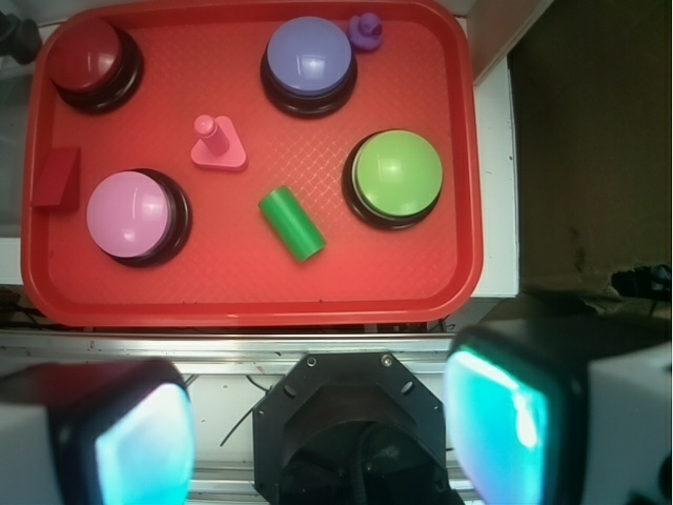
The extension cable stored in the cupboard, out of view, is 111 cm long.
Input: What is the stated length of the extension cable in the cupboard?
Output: 111 cm
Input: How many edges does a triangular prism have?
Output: Nine edges
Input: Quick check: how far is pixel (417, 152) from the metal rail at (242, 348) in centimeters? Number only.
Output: 21.1
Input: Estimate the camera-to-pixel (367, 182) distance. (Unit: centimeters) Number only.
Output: 27.0
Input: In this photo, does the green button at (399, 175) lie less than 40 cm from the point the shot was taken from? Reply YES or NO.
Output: YES.
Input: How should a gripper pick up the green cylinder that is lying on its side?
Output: The gripper should close gently across its curved sides, near the middle of its length, so that it does not roll away.
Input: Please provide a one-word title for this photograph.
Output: Buttons
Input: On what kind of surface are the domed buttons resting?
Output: They are resting on a red tray with a textured surface and a raised rim.
